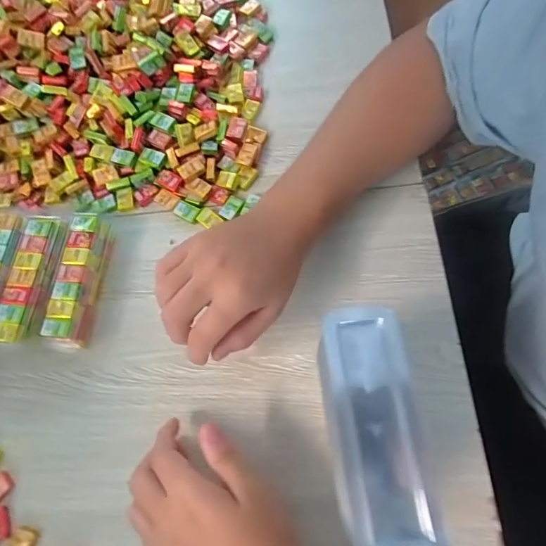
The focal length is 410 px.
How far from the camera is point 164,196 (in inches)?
17.27

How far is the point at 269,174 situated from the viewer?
0.441 meters

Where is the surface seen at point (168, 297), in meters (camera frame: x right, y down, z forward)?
(-0.078, 0.019, 0.306)

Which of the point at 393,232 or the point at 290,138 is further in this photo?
the point at 290,138

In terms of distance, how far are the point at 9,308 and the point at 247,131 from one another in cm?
29.0

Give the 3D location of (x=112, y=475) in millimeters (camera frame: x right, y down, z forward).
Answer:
(-140, 176, 356)

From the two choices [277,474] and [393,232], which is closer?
[277,474]

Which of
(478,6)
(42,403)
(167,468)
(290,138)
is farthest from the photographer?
(290,138)

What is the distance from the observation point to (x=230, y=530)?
0.266 metres

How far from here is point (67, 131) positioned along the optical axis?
45.7 cm

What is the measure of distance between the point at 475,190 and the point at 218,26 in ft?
2.251

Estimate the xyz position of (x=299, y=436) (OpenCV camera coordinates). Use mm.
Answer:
(22, 139, 349)

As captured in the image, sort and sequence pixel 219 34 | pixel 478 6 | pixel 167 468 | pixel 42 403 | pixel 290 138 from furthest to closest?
pixel 219 34 → pixel 290 138 → pixel 42 403 → pixel 478 6 → pixel 167 468

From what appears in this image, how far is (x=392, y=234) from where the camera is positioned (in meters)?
0.400

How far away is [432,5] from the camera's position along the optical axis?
1.420 m

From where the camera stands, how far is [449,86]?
0.362 metres

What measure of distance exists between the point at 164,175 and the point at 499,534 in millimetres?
433

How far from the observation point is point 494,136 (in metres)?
0.355

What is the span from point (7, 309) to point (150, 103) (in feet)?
0.850

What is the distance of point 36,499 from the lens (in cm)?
35.5

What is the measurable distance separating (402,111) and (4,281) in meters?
0.405

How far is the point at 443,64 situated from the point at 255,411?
0.343 meters
